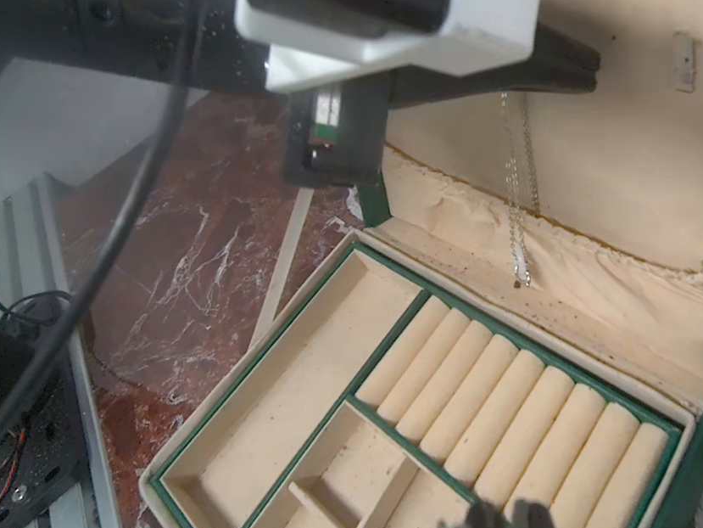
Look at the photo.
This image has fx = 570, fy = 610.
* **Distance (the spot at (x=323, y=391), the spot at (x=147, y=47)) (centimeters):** 21
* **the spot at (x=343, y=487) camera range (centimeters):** 30
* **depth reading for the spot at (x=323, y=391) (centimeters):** 34
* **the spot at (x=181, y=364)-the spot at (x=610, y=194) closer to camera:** spot at (x=610, y=194)
